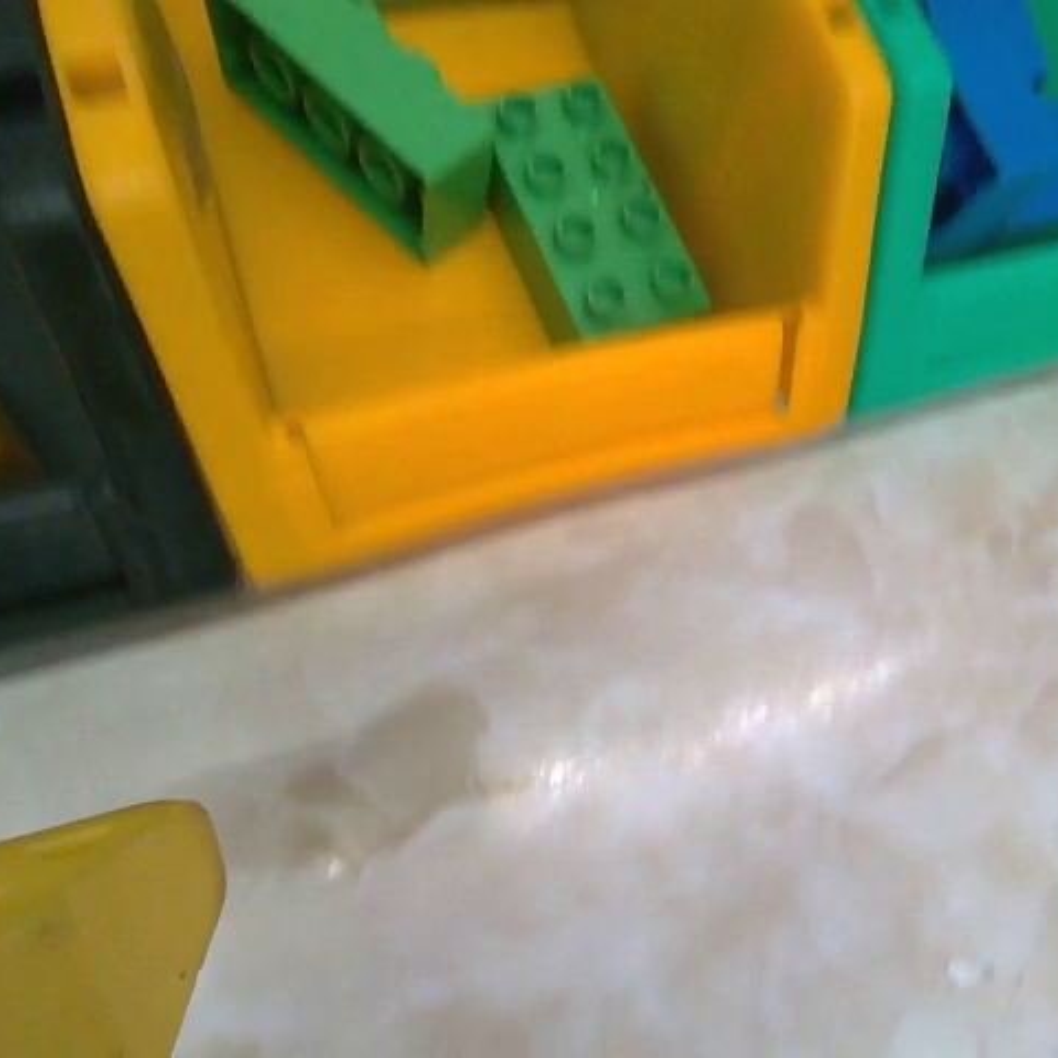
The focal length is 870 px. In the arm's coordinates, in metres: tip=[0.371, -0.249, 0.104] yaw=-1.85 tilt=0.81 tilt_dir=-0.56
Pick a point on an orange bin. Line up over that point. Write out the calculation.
Orange bin: pixel (530, 430)
Where the gripper would land: (527, 837)
Offset right in the image ~ -0.009 m
Offset up in the image ~ 0.069 m
Image right, in the arm's axes = (cos(yaw), sin(yaw)) = (cos(-1.85), sin(-1.85)) = (-0.276, -0.961)
Image up, in the arm's axes = (-sin(yaw), cos(yaw)) = (0.961, -0.276)
Move = offset right * image right + offset up * image up = -0.009 * (-0.276, -0.961) + 0.069 * (0.961, -0.276) = (0.069, -0.010) m
New position = tip + move = (0.371, -0.249) + (0.069, -0.010) = (0.440, -0.259) m
Length of the move = sqrt(0.069**2 + (-0.010)**2) = 0.070 m
Lined up before the move (within 0.02 m)? 0.070 >= 0.02, so no
